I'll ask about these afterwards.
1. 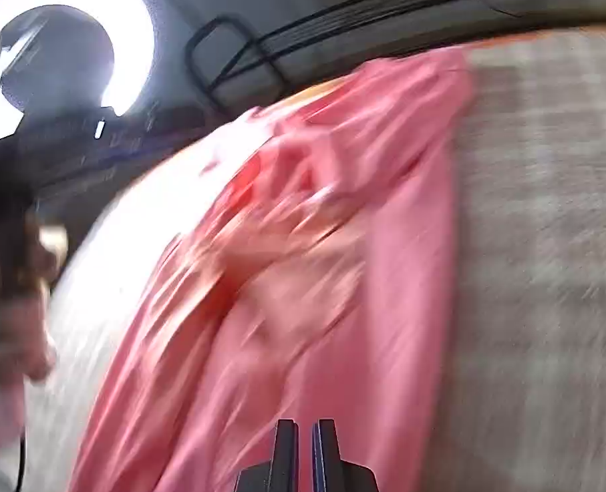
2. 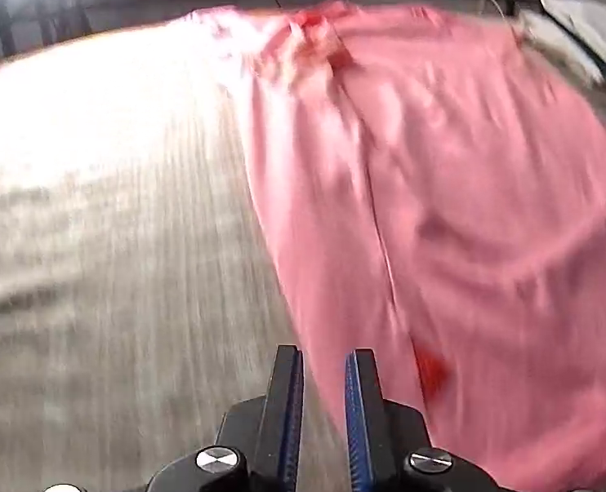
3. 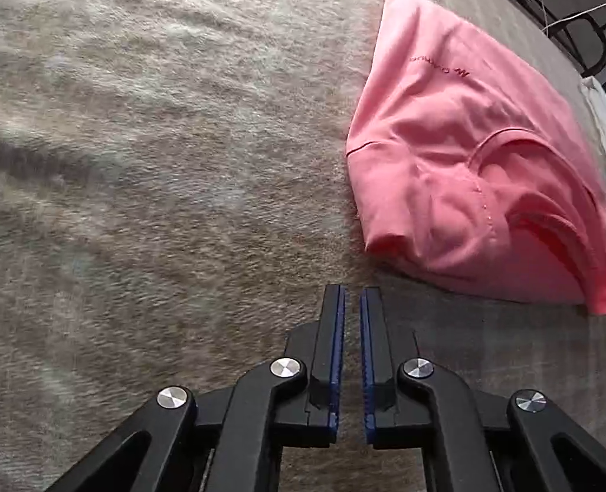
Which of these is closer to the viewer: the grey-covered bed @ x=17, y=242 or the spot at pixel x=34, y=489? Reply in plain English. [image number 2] The spot at pixel x=34, y=489 is nearer.
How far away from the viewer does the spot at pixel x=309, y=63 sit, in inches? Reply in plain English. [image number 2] The camera is 17.6 inches from the spot at pixel x=309, y=63.
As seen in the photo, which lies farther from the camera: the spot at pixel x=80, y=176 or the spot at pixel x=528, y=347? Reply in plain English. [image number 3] The spot at pixel x=528, y=347.
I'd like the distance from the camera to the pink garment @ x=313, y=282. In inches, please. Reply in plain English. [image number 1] About 7.8 inches.
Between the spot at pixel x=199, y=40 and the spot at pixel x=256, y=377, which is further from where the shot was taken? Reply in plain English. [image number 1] The spot at pixel x=199, y=40 is the farther one.
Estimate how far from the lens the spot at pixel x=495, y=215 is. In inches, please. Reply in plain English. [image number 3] Roughly 5.7 inches from the viewpoint.
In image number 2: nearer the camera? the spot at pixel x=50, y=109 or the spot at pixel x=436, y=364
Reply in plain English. That's the spot at pixel x=436, y=364.
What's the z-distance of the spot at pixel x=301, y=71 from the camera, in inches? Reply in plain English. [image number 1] I'd estimate 51.8 inches.
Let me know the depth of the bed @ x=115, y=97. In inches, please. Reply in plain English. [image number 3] I'd estimate 4.9 inches.
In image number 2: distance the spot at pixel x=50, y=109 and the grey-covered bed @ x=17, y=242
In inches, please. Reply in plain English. I'd say 7.5 inches.
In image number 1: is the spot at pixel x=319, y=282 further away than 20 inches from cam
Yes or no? no
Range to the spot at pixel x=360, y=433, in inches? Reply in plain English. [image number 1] It's 5.3 inches away.
